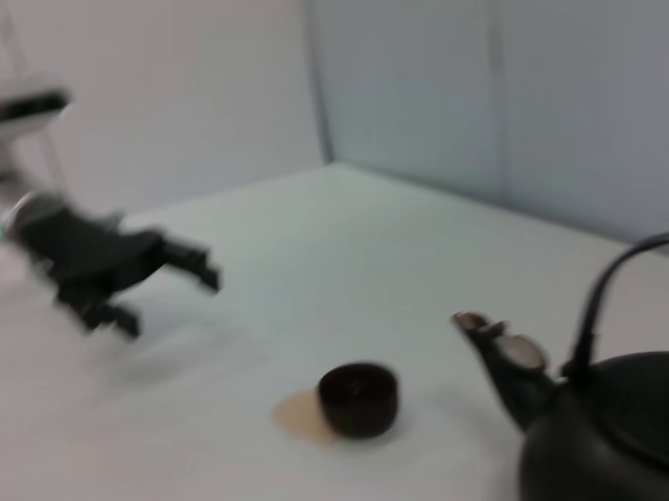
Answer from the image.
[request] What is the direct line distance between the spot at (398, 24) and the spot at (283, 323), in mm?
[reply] 441
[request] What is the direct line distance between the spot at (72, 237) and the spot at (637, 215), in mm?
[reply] 480
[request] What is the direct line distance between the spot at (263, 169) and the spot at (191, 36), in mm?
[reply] 214
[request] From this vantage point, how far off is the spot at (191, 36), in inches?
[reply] 33.4
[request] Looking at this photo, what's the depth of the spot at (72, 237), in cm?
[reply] 45.7
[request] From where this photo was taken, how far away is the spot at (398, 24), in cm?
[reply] 78.2
